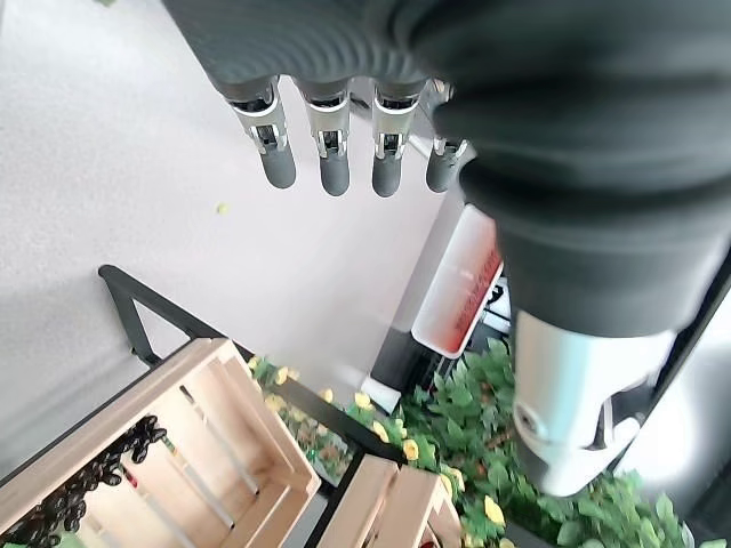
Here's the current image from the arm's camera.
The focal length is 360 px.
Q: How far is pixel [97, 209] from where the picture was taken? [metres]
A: About 0.704 metres
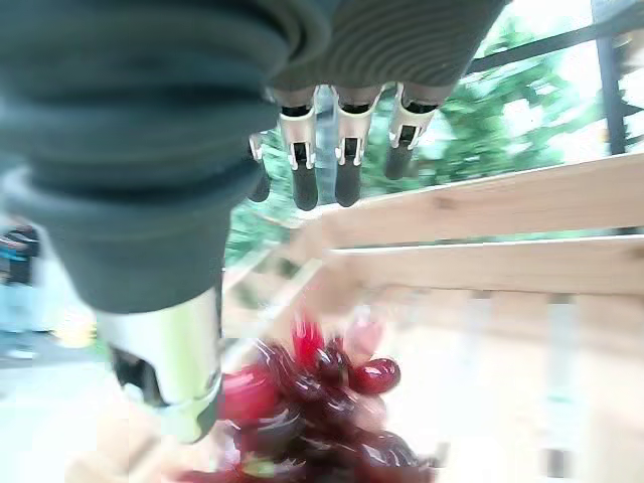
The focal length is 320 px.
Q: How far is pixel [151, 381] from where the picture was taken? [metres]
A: About 0.086 metres
